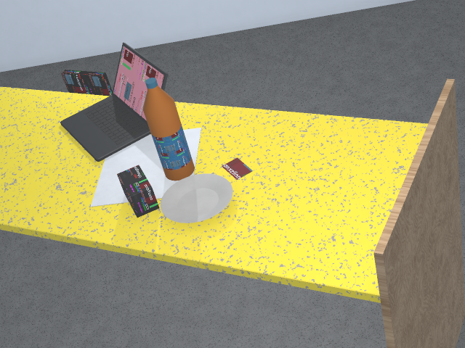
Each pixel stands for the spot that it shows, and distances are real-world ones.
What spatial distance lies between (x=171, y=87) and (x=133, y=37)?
22.21 inches

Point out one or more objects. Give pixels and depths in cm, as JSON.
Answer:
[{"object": "plate", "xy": [196, 198], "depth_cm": 216.7}, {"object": "box", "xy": [138, 191], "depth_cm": 212.7}]

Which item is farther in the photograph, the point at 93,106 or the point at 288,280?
the point at 93,106

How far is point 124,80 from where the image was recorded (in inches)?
102.67

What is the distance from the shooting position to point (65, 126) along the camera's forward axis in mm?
2586

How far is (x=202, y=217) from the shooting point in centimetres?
209.0

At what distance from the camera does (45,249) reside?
134.48 inches

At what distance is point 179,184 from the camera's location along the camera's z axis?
220.9 centimetres

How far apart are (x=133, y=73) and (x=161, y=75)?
178 mm

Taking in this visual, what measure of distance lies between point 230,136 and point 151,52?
7.701 ft

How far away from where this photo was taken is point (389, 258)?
171.5cm

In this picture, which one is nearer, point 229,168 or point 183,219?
point 183,219

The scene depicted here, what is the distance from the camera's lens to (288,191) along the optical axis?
2.115 m

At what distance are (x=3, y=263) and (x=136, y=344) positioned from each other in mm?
846

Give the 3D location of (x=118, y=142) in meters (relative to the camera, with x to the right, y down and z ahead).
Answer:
(-0.353, -0.097, 2.447)

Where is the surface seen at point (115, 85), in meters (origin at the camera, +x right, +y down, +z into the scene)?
(-0.391, -0.296, 2.657)

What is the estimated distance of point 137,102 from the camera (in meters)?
2.539

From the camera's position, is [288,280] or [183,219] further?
[183,219]
